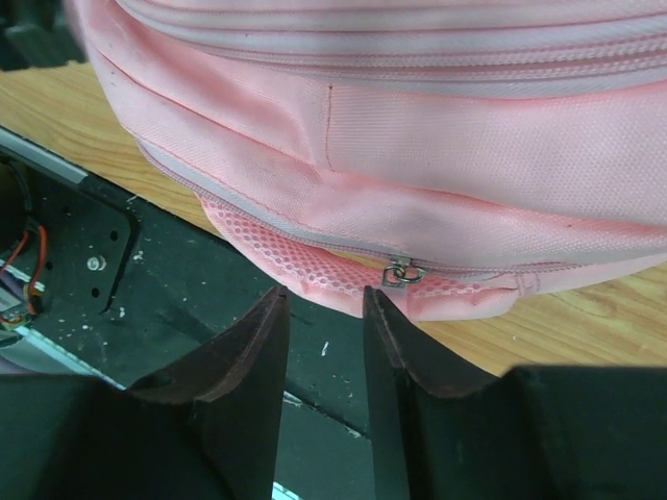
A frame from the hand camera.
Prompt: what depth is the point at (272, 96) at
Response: 0.142 meters.

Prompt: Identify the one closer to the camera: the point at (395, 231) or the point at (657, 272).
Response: The point at (395, 231).

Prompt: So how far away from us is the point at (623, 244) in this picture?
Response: 0.106 meters.

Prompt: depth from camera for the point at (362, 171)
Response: 0.131 meters.

